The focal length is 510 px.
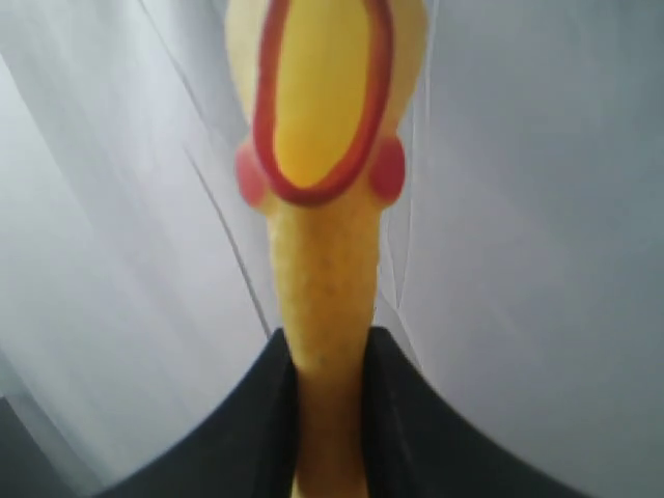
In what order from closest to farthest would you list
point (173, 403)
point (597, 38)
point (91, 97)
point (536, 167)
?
1. point (597, 38)
2. point (536, 167)
3. point (91, 97)
4. point (173, 403)

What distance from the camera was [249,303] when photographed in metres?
0.488

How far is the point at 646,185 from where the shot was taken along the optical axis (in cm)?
33.9

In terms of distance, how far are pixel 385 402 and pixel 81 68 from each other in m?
0.500

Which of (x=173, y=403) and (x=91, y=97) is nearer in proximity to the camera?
(x=91, y=97)

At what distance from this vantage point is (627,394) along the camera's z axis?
0.381 metres

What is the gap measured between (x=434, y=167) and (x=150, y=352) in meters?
0.374

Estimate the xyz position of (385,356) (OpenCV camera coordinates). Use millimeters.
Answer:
(11, 25, 99)

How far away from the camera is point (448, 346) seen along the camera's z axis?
425 mm

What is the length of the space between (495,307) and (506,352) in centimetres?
3.9

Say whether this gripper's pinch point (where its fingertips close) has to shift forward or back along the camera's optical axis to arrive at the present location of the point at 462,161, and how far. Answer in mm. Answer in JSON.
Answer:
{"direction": "forward", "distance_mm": 257}

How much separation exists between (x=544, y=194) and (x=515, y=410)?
7.13 inches

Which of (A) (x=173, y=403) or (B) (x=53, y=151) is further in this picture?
(A) (x=173, y=403)

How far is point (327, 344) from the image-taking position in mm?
90

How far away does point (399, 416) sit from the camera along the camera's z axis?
0.078 meters

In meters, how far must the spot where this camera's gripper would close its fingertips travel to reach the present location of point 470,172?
0.286

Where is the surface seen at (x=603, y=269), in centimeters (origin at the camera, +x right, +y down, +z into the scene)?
(19.2, 3.0, 36.3)

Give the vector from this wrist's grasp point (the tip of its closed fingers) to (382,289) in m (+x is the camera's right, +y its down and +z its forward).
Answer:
(0.044, 0.021, 0.311)

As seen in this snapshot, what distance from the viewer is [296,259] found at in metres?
0.085

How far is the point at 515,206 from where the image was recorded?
1.224 feet

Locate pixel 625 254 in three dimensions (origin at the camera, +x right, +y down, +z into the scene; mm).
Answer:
(203, 19, 356)

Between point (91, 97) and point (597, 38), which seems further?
point (91, 97)

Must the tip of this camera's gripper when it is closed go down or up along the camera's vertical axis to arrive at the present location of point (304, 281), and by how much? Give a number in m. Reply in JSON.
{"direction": "up", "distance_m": 0.023}

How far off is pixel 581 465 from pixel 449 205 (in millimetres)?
233

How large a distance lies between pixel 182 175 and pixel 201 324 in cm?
15.3

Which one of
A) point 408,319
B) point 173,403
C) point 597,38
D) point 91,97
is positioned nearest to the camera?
point 597,38

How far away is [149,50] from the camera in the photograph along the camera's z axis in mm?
447
